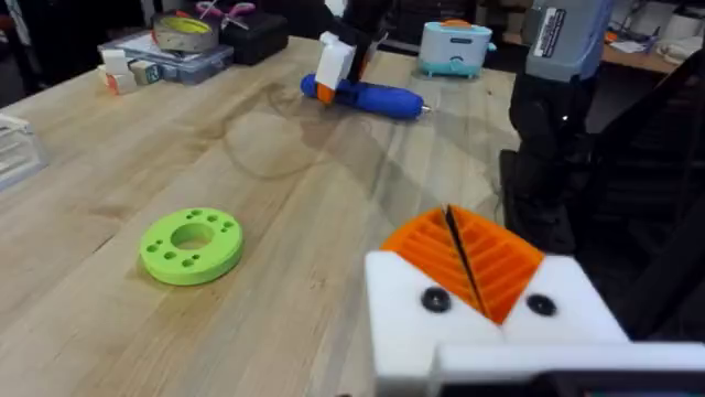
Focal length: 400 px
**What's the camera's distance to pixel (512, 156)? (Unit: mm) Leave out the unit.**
557

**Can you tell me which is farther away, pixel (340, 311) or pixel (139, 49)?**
pixel (139, 49)

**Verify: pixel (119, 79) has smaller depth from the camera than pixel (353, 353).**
no

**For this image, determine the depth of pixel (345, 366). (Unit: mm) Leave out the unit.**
300

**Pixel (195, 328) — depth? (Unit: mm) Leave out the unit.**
315

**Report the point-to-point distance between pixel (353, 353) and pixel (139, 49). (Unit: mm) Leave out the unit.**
655

